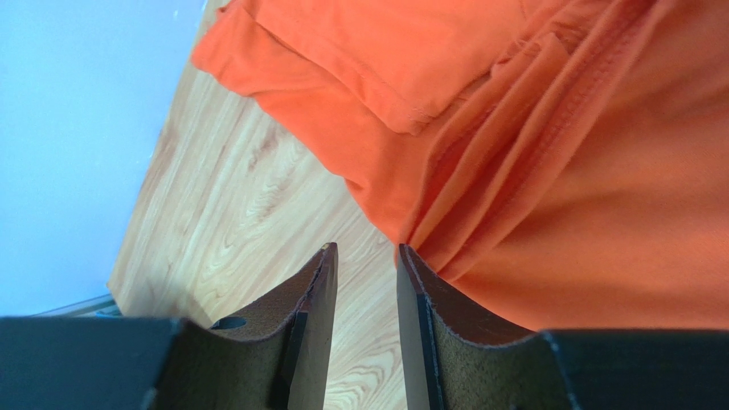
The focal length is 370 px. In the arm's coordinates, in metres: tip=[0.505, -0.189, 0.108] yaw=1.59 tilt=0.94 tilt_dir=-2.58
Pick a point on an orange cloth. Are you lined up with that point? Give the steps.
Orange cloth: pixel (515, 120)
Spot straight below the gripper: (421, 238)
Offset right in the picture ≈ 0.040 m
Offset up in the picture ≈ 0.058 m
Picture right, in the arm's axes = (cos(yaw), sin(yaw)) = (cos(1.59), sin(1.59)) = (-0.019, 1.000)
Picture up, in the arm's axes = (-sin(yaw), cos(yaw)) = (-1.000, -0.019)
Move = offset right · picture right + offset up · picture up = 0.040 · (-0.019, 1.000) + 0.058 · (-1.000, -0.019) = (-0.059, 0.039) m
New position = tip + move = (0.505, -0.189) + (-0.059, 0.039) = (0.446, -0.150) m
Distance to move = √((-0.059)² + 0.039²) = 0.071 m
Lined up (within 0.02 m)? 0.071 ≥ 0.02, so no
